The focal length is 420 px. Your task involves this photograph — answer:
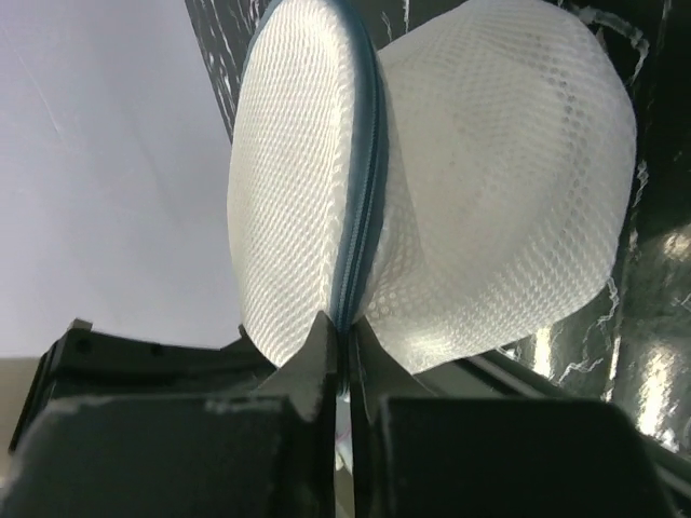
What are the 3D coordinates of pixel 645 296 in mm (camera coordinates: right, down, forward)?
(141, 16, 200)

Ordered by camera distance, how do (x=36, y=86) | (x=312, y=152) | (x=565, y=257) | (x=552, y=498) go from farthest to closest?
1. (x=36, y=86)
2. (x=565, y=257)
3. (x=312, y=152)
4. (x=552, y=498)

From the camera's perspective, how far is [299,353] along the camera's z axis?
102 millimetres

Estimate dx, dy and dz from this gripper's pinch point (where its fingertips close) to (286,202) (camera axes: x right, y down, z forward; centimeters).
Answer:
(-2.2, -4.2, 1.0)

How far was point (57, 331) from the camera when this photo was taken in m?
0.658

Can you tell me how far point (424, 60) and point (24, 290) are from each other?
688mm

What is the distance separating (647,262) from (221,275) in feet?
2.219

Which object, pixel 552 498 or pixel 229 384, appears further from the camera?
pixel 229 384

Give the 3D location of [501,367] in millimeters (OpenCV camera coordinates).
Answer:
(115, 79, 319)

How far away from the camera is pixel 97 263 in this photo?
2.127 feet

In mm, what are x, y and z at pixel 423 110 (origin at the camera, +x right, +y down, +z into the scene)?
(26, -54, 149)

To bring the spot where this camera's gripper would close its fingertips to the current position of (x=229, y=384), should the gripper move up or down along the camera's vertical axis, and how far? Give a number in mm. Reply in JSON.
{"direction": "down", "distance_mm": 39}

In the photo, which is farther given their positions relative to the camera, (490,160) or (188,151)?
(188,151)

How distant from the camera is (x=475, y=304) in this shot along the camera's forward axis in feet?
0.524

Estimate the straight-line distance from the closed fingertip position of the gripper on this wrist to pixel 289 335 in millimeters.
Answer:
25

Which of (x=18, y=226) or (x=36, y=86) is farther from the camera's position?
(x=18, y=226)

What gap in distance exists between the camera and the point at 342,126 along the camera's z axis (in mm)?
127

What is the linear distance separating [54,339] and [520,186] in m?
0.746

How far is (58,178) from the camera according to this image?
58.4 centimetres

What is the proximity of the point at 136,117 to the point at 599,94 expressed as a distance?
0.621m

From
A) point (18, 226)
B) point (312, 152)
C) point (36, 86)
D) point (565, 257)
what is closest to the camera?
point (312, 152)

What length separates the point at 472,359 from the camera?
35.0cm

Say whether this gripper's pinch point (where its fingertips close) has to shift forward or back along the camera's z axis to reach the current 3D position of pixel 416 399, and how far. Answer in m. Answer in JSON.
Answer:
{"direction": "back", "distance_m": 0.115}

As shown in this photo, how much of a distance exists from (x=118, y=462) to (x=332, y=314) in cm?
10.3

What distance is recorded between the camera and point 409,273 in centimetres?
14.2

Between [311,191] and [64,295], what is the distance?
657 mm

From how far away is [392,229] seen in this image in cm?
13.0
